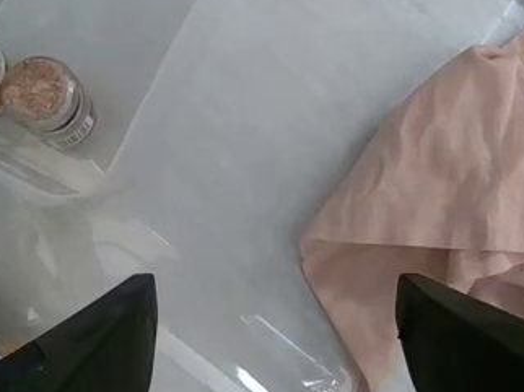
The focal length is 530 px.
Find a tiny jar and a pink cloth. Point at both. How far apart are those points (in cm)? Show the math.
Tiny jar: pixel (48, 104), depth ≈ 26.6 cm
Pink cloth: pixel (480, 202), depth ≈ 27.5 cm
Offset in the image plane ≈ 22.8 cm
Depth offset = 27.5 - 26.6 = 0.9 cm
Total distance = √(offset in the image plane² + depth offset²) = √(22.8² + 0.9²) = 22.8 cm
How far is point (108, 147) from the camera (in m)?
0.329
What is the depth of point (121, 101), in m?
0.332
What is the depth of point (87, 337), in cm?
7.6
